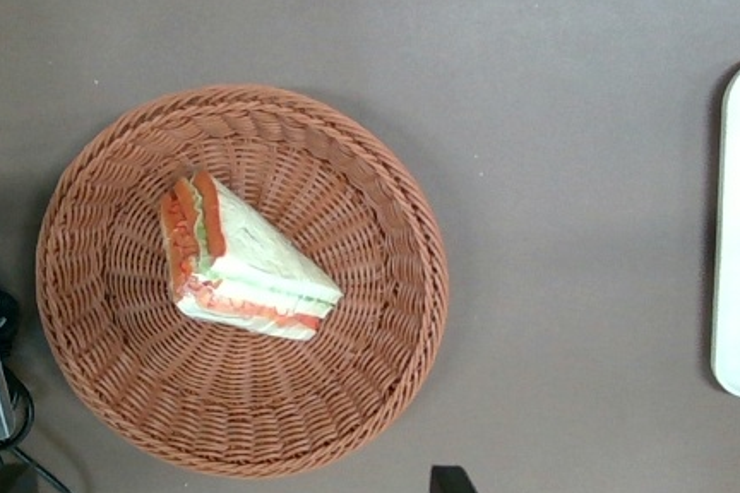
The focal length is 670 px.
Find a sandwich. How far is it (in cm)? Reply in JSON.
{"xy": [240, 274], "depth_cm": 39.8}
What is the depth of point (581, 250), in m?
0.508
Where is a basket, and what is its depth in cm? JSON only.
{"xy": [221, 399], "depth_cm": 53.8}
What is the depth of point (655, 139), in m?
0.482
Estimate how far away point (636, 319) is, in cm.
52.1
